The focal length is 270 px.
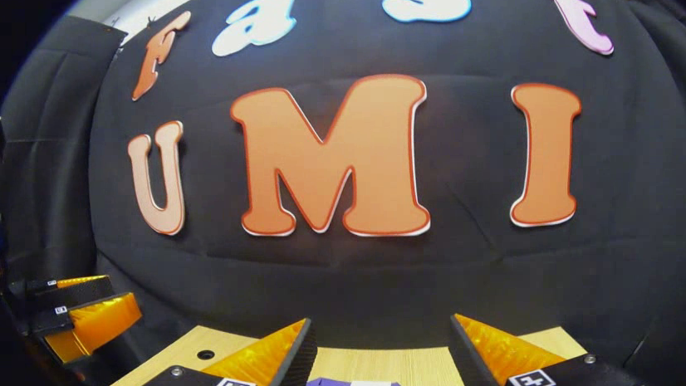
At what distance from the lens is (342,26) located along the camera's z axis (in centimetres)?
41.5

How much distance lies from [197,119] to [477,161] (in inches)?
22.22

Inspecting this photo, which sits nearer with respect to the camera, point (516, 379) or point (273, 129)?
point (516, 379)

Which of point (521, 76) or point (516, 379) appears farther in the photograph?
point (521, 76)

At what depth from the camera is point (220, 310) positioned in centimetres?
62.2

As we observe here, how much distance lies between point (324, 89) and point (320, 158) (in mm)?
141

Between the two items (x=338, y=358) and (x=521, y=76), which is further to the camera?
(x=338, y=358)

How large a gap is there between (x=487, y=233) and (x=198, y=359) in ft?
2.608

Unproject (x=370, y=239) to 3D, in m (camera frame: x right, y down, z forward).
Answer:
(0.050, 0.095, 0.475)

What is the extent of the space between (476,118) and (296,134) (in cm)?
30.8

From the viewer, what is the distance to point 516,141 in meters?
0.385

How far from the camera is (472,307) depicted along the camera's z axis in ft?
1.606

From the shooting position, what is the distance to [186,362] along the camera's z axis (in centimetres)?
48.1

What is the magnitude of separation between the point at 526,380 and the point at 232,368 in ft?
0.372

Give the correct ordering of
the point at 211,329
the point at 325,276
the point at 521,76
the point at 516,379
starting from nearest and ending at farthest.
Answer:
the point at 516,379 < the point at 521,76 < the point at 325,276 < the point at 211,329

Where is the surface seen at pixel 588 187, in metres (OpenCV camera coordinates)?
(0.482, -0.025, 0.365)

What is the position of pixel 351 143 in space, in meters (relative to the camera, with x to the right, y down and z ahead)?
(0.013, -0.094, 0.439)

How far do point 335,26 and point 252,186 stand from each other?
38.1 centimetres

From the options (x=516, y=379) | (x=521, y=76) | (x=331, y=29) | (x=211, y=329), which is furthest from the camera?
(x=211, y=329)

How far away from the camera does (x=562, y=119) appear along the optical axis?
1.157 ft

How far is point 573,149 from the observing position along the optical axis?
1.179 feet

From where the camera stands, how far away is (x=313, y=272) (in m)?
0.523

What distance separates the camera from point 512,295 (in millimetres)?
462
